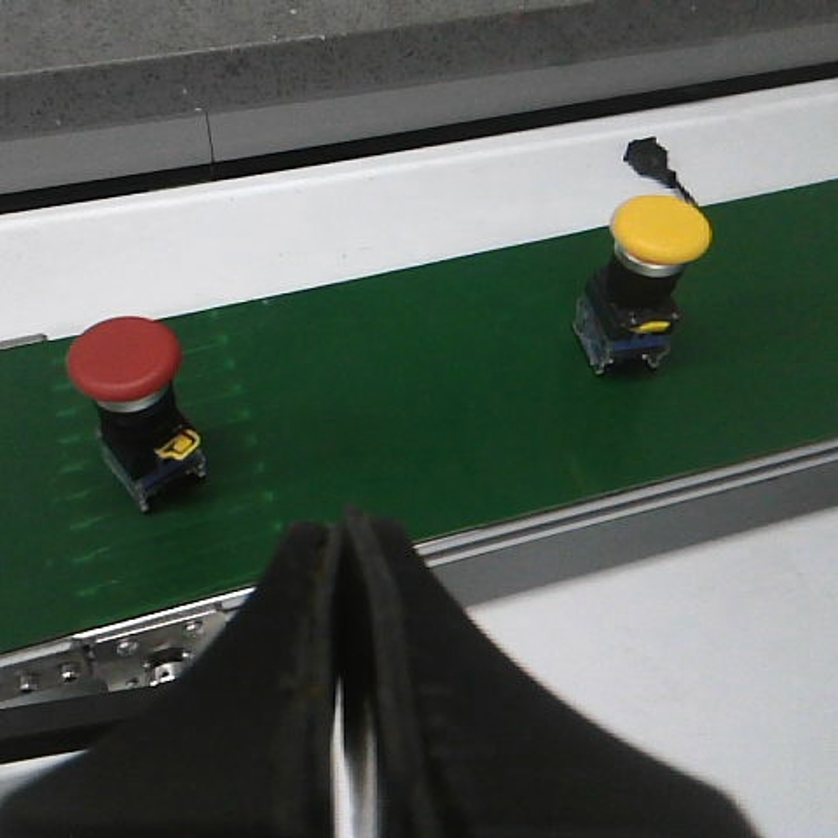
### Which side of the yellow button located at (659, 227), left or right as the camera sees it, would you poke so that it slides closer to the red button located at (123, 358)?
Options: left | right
right

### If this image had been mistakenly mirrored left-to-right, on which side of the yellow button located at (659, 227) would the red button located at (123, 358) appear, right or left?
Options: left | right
right

